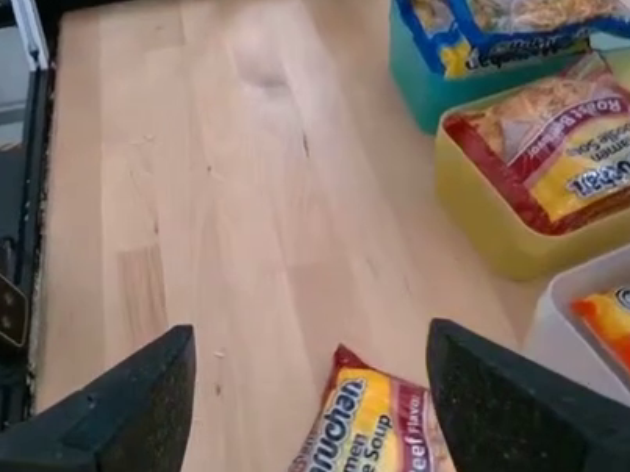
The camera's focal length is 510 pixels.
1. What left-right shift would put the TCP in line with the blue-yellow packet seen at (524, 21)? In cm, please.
18.2 right
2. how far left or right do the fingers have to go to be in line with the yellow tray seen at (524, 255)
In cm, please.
16.0 right
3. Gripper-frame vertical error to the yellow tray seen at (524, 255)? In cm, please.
5.4 down
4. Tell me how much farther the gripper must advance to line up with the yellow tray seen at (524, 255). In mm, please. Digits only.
215
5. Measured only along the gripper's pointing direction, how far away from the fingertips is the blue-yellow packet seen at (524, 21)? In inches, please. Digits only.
12.4
